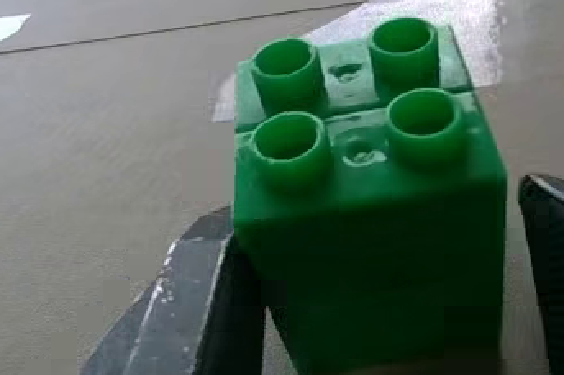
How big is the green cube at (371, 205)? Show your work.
Real size: about 4.7 cm
Opposite edges: (336, 42), (405, 359)
Size in the image = sqrt((405 - 336)^2 + (359 - 42)^2) = 324 px
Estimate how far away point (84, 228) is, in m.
0.12
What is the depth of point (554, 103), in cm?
12.5
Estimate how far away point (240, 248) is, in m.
0.08
